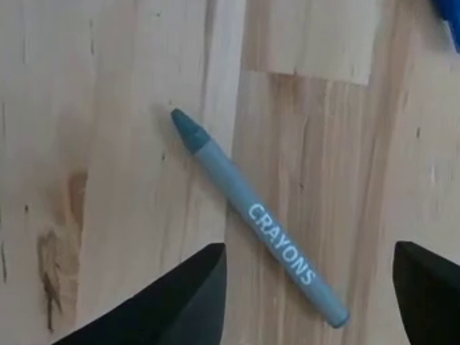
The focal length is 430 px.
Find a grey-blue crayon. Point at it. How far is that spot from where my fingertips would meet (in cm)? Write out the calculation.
Where the fingertips would meet: pixel (316, 259), depth ≈ 10.9 cm
Grey-blue crayon: pixel (260, 218), depth ≈ 13.9 cm
Ahead = object depth − fingertip depth = 13.9 − 10.9 = 3.0 cm
Right of the fingertips ≈ -1.5 cm
Down from the fingertips ≈ -0.8 cm
Total distance = √(ahead² + right² + down²) = √(3.0² + (-1.5)² + (-0.8)²) = 3.4 cm
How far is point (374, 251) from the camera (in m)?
0.15
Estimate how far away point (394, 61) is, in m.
0.14
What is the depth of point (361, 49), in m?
0.14
